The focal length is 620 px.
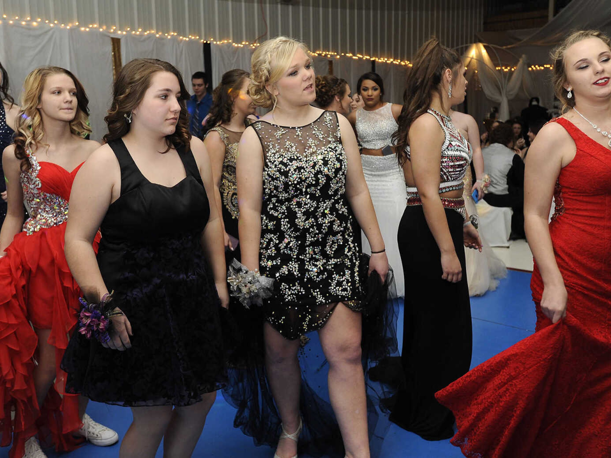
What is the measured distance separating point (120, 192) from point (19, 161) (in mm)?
980

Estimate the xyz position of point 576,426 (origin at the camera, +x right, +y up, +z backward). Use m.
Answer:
(0.89, -0.65, -2.02)

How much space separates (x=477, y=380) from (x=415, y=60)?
1.38 m

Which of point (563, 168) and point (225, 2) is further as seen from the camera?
point (225, 2)

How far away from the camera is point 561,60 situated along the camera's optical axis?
2.06 meters

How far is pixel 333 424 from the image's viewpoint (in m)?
2.62

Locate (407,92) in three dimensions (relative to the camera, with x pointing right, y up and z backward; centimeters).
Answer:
(44, 58, -264)

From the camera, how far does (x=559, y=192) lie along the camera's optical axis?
6.74ft

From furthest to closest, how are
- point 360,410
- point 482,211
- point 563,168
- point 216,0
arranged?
point 216,0 → point 482,211 → point 360,410 → point 563,168

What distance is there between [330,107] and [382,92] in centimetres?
79

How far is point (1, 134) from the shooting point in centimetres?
389

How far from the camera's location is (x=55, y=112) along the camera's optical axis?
261cm

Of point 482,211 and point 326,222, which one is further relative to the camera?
point 482,211

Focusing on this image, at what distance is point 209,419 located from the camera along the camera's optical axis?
9.86 feet

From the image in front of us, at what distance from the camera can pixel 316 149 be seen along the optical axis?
7.32 ft

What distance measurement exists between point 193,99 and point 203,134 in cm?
282

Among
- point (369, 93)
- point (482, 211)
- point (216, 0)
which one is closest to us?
point (369, 93)

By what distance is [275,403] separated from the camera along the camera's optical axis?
2.59m

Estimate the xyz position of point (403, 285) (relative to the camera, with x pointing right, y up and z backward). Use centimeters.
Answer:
(80, -46, -506)

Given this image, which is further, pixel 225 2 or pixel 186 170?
pixel 225 2

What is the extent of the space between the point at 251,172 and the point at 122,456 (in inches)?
40.6

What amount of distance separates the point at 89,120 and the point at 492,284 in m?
4.91

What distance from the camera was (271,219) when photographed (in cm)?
227
